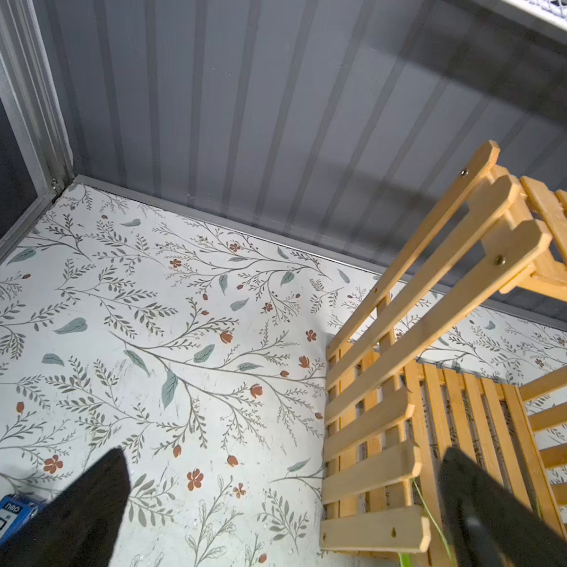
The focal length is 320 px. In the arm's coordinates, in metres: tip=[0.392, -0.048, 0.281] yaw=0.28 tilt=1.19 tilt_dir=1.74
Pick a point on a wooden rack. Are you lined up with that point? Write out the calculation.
Wooden rack: at (391, 388)
Going straight down, the gripper lands at: (203, 534)
Offset right in the image ~ 0.127 m
Offset up in the image ~ 0.085 m
Image right, in the arm's axes = (cos(yaw), sin(yaw)) = (cos(0.28), sin(0.28)) = (0.961, 0.276)
Image up, in the arm's axes = (-sin(yaw), cos(yaw)) = (-0.276, 0.961)
Move = offset right * image right + offset up * image up = 0.127 * (0.961, 0.276) + 0.085 * (-0.276, 0.961) = (0.099, 0.117) m
Goal = tip + move = (0.392, -0.048) + (0.099, 0.117) = (0.491, 0.069) m
Distance to move = sqrt(0.099**2 + 0.117**2) = 0.153 m
Lined up (within 0.02 m)? 0.153 >= 0.02, so no
